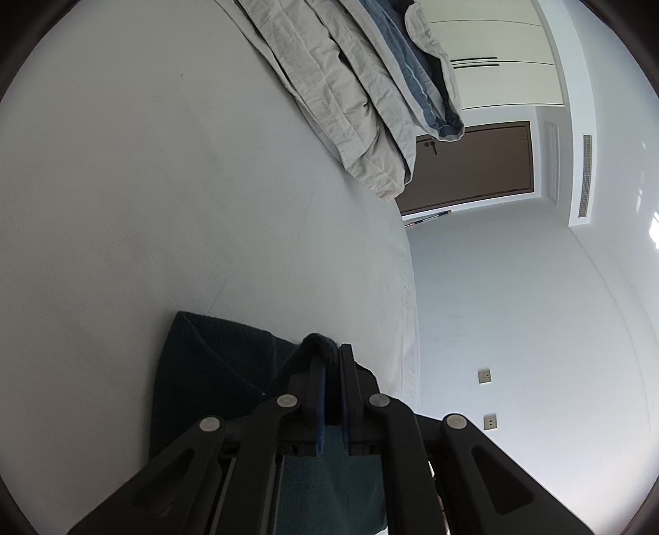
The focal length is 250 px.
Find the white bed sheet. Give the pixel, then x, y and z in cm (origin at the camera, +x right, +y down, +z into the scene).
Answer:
[165,206], at (-11.2, -5.3, 13.8)

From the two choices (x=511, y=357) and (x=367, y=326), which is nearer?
(x=367, y=326)

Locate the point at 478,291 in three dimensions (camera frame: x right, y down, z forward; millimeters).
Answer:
(1215, 51, 1824)

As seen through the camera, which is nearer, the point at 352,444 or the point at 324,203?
the point at 352,444

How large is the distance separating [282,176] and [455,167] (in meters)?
2.677

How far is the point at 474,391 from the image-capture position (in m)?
1.345

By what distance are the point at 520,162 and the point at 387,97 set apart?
2.758 meters

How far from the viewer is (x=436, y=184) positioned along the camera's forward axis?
2.455 meters

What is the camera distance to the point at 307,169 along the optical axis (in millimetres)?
357

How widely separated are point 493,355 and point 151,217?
1.880m

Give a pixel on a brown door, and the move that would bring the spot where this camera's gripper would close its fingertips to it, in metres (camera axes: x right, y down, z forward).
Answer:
[474, 165], offset (1.551, -1.334, 2.058)

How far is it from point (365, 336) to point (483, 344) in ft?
4.973

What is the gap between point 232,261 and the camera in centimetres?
19.3

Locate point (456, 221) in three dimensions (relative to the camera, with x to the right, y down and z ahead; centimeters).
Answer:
(138.8, -70.4, 248.6)

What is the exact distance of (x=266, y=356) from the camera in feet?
0.616

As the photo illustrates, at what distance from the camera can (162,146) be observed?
0.134m

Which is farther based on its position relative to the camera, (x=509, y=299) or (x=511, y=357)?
(x=509, y=299)

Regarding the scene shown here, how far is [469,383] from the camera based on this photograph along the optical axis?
1.401m

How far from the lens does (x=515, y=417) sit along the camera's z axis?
3.586ft

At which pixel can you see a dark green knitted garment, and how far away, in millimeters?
(210, 366), 141 millimeters
